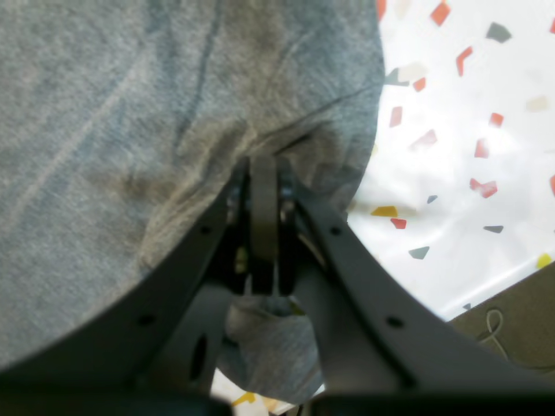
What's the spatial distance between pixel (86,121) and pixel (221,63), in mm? 95 mm
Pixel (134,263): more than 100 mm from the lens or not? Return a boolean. True
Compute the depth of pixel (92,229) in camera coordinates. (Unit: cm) 21.1 cm
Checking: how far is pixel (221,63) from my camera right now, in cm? 16.6 cm
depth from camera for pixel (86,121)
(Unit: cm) 19.2 cm
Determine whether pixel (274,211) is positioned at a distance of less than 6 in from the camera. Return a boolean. True
